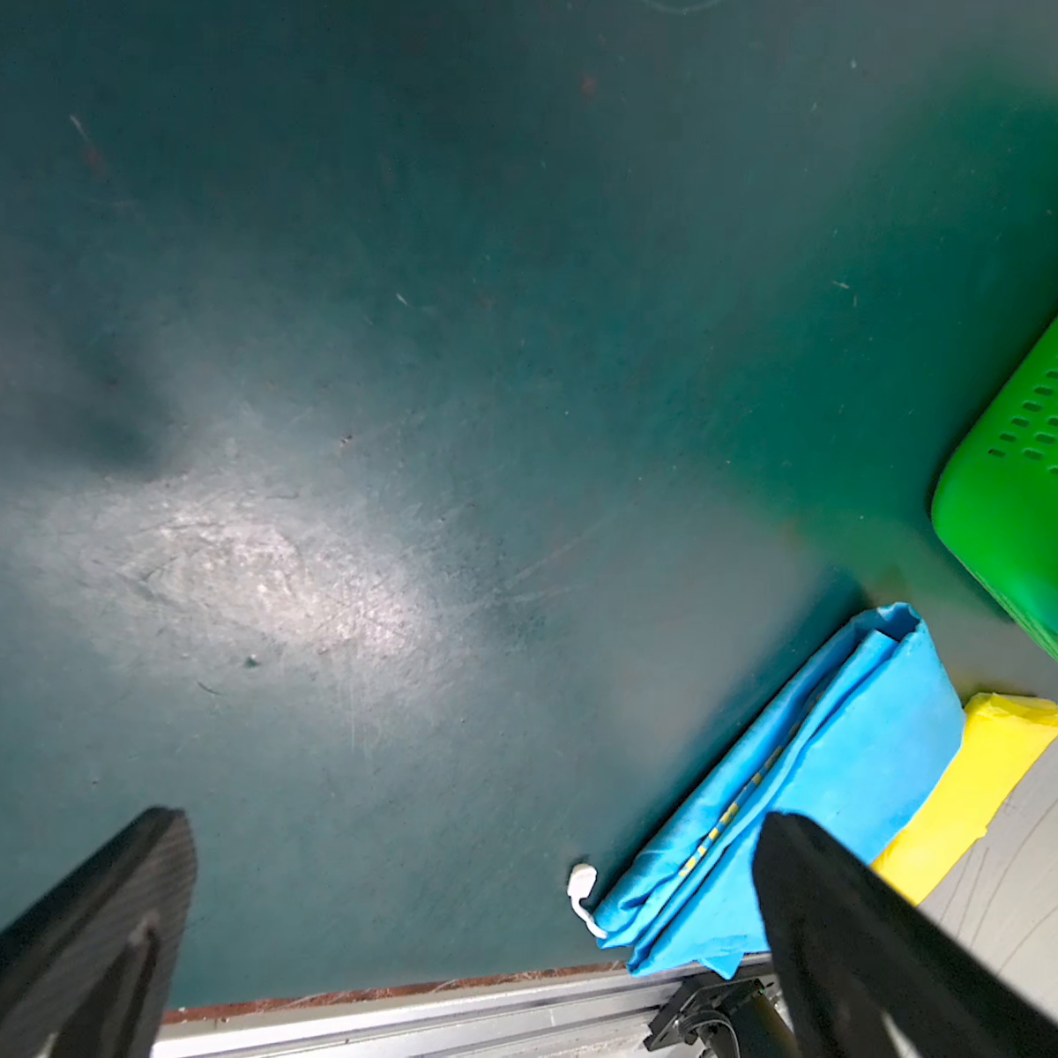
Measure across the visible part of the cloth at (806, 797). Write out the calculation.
Real size ≈ 22.0 cm
Opposite edges: (649, 972), (937, 653)
Apparent size = √((937 − 649)² + (972 − 653)²) = 430 px
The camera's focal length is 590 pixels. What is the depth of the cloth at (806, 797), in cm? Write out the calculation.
Depth = focal length × real size ÷ apparent size = 590 × 22.0 ÷ 430 = 30.2 cm
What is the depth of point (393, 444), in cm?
15.1
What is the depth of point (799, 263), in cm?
18.3
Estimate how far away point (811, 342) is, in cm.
20.1
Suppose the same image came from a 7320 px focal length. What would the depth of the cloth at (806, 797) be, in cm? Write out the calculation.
Depth = focal length × real size ÷ apparent size = 7320 × 22.0 ÷ 430 = 374.5 cm
